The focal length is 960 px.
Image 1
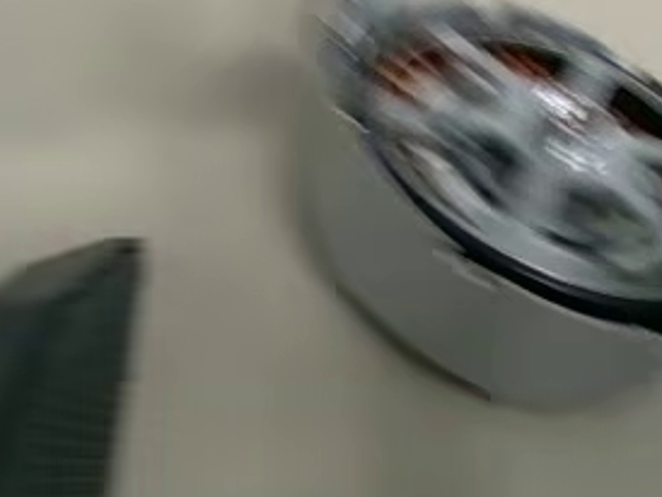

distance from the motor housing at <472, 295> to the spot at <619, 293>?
0.025 meters
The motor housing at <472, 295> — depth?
0.160 meters
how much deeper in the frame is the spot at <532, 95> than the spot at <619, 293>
0.035 meters
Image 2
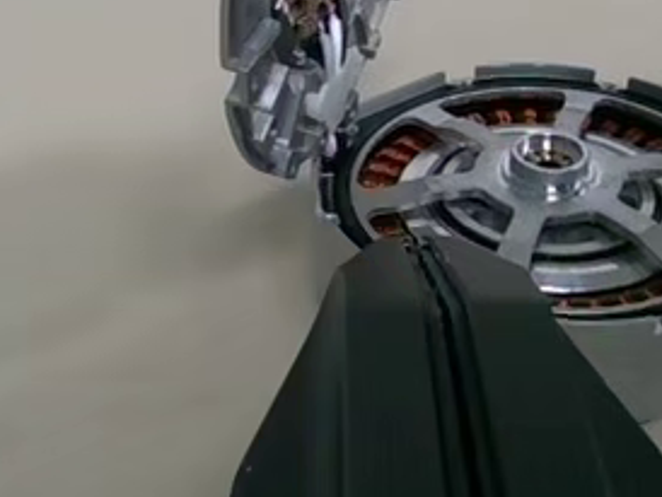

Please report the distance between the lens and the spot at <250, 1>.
0.147 meters
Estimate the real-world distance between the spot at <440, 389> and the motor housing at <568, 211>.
0.117 meters
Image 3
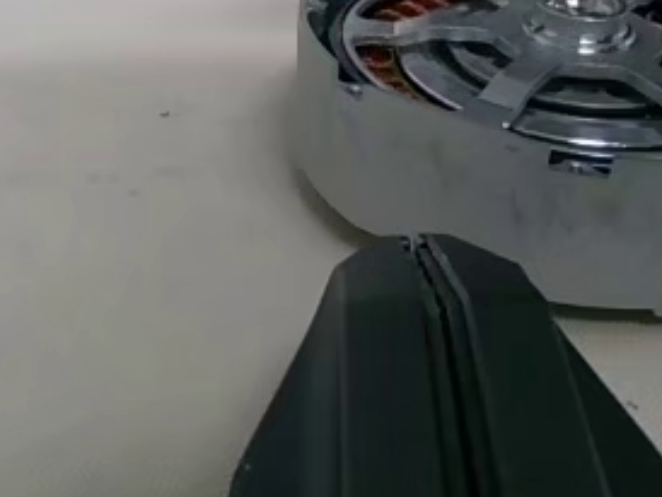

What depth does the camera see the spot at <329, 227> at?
0.157 meters
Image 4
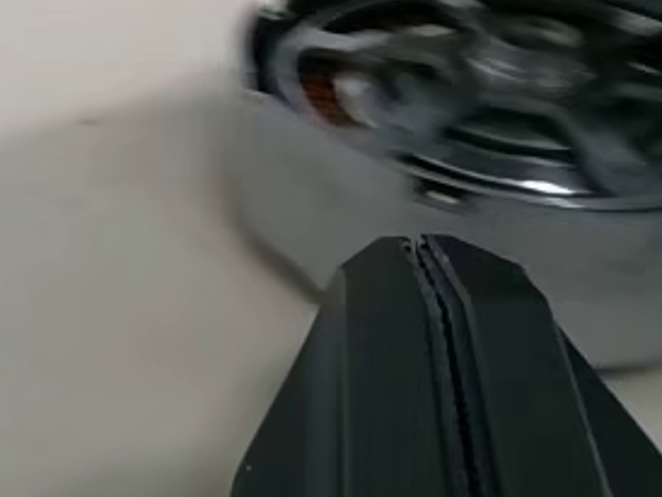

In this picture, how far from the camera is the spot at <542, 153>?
0.135 meters
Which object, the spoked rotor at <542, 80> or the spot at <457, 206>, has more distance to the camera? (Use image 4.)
the spoked rotor at <542, 80>
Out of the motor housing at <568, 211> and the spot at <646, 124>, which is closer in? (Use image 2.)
the motor housing at <568, 211>
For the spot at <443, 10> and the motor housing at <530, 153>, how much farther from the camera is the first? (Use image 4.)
0.037 meters
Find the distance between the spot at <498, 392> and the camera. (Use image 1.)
0.169 meters
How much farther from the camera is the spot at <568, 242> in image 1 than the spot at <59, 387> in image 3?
0.049 meters
